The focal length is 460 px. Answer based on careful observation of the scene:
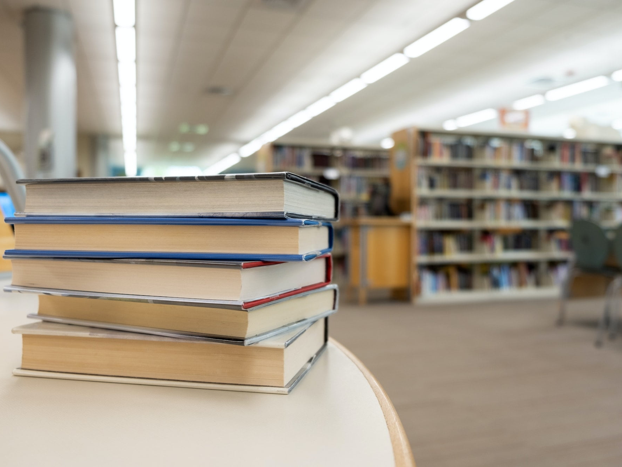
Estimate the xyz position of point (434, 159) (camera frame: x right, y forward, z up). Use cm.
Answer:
(131, 484, 78)

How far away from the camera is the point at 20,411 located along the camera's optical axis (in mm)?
365

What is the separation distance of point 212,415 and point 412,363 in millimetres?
2410

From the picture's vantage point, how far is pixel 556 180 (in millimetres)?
5244

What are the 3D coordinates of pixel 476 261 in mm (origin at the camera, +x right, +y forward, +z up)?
(1858, 5110, -314)

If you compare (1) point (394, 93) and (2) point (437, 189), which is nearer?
(2) point (437, 189)

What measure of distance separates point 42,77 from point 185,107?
416 centimetres

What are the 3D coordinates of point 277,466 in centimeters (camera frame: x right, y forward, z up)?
(-2, 29, -15)

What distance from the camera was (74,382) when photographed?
1.41 ft

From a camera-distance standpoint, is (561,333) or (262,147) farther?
(262,147)

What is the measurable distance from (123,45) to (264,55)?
1.71 m

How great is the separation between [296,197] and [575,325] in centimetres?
387

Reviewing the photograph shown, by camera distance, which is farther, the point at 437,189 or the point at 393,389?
the point at 437,189

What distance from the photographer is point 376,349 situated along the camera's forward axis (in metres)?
2.90

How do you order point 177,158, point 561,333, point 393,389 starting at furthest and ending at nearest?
1. point 177,158
2. point 561,333
3. point 393,389

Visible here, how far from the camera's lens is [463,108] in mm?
8875

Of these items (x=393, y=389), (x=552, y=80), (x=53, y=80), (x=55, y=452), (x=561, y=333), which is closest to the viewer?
(x=55, y=452)

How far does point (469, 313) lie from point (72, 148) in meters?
4.29

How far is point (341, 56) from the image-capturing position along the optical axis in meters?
6.07

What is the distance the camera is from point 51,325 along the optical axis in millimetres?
454

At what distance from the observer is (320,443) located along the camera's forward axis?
0.32m

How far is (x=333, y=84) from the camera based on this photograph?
23.9 ft

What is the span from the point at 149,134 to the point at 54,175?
6710 millimetres
